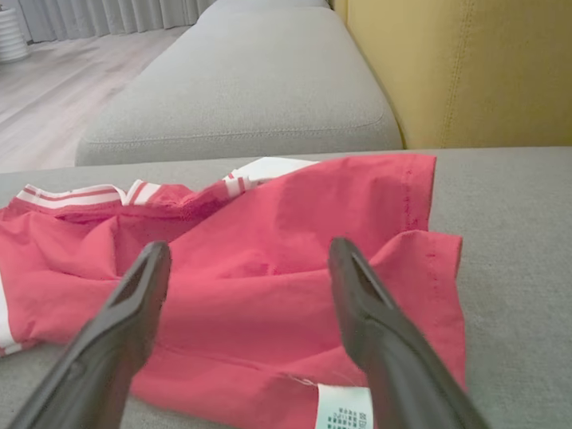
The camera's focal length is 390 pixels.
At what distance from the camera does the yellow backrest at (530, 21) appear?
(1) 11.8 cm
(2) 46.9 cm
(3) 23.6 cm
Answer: (2)
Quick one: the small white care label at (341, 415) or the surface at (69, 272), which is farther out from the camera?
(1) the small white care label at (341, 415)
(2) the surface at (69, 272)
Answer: (2)
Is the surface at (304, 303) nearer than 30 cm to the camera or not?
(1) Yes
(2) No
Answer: (1)
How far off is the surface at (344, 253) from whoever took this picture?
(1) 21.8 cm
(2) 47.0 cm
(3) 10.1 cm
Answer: (3)
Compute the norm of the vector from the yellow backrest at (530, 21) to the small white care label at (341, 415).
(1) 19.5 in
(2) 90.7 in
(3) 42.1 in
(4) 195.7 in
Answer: (1)
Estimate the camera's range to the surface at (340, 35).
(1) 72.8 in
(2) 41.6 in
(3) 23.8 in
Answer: (2)
